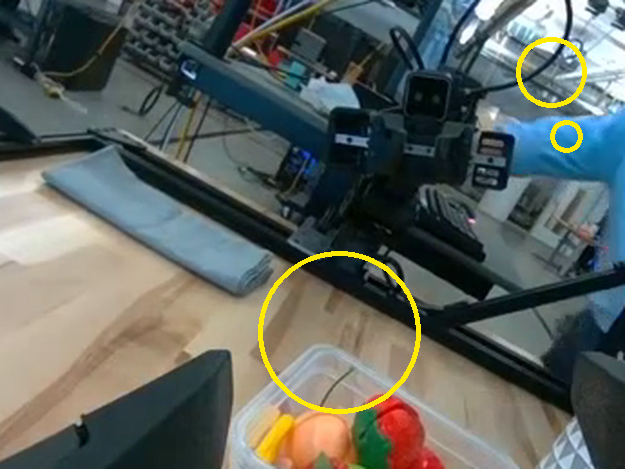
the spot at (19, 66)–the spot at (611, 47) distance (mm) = 4148
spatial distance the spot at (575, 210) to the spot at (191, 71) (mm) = 3700
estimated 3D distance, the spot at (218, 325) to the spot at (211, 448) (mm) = 418
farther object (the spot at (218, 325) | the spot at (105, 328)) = spot at (218, 325)
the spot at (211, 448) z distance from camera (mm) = 92
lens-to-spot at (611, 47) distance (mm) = 4522
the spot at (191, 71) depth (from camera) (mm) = 1139
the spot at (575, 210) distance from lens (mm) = 4157
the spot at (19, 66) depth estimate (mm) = 3416
